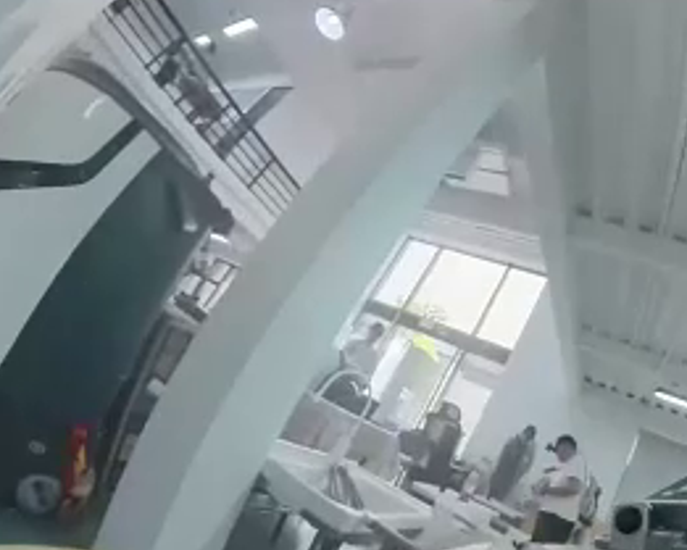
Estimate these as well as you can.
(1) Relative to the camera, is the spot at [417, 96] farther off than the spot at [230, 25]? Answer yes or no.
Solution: No.
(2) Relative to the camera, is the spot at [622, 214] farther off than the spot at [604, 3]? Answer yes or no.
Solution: Yes.
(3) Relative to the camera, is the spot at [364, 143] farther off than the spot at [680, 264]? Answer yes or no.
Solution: No.
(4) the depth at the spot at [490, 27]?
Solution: 4.2 feet.
